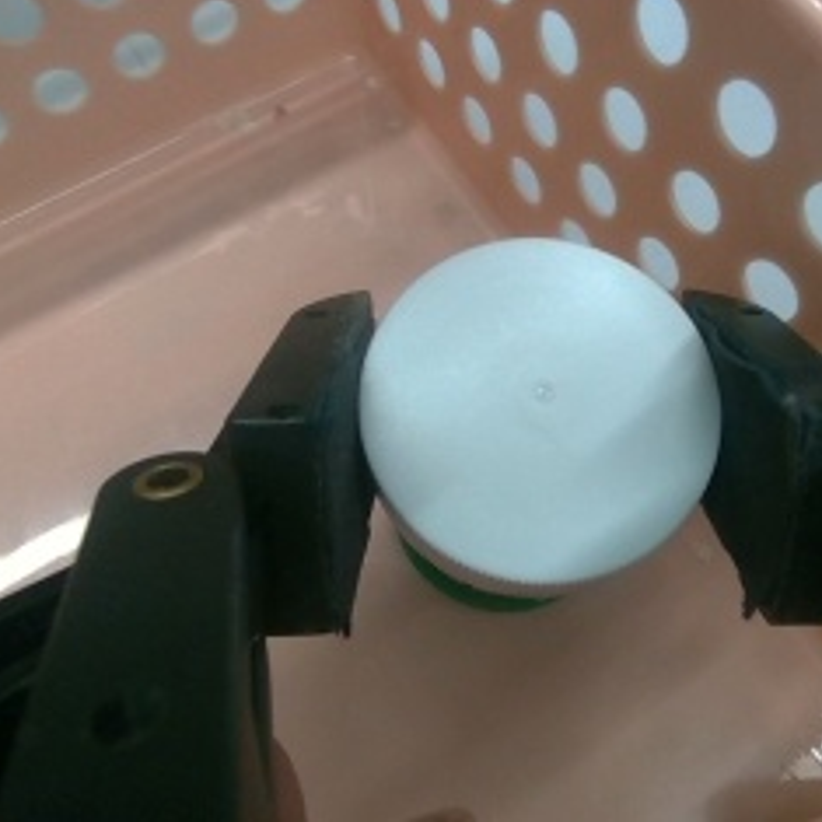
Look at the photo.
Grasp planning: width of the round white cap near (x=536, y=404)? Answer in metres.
About 0.038 m, judging by the image.

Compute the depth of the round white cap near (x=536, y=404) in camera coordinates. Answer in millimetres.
Somewhere near 77 mm.

